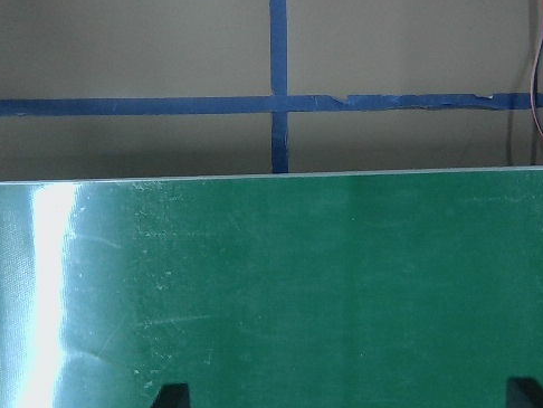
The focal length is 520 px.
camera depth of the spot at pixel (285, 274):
0.26 m.
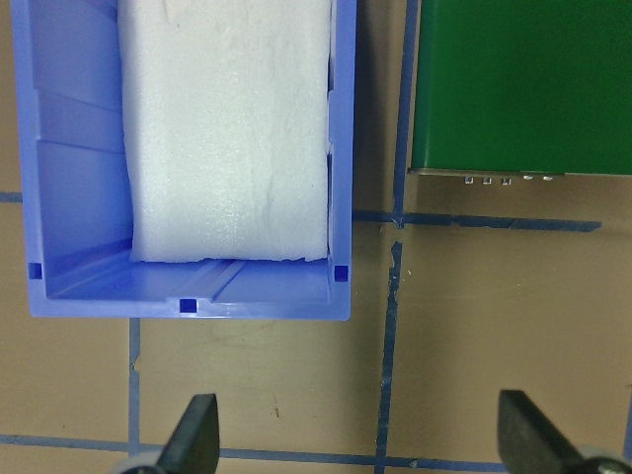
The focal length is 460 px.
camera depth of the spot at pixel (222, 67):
0.36 m.
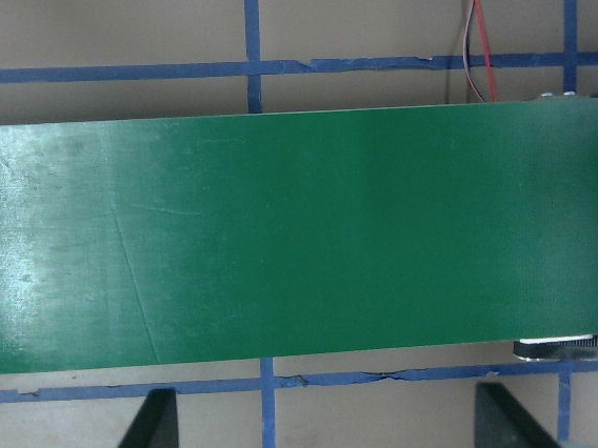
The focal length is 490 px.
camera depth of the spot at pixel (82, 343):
0.30 m.
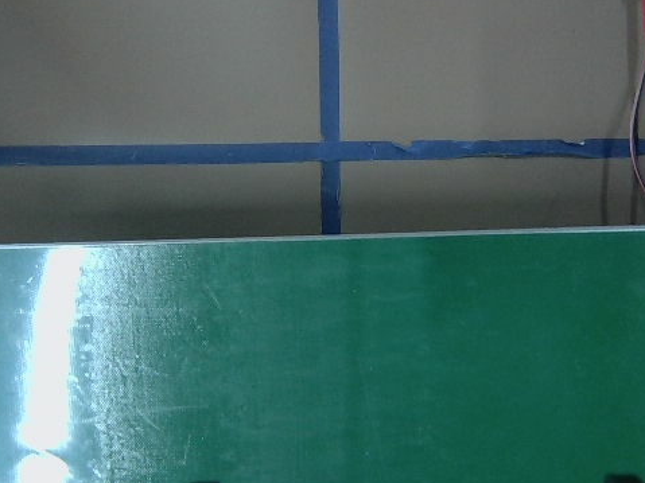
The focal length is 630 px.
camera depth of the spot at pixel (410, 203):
0.32 m.
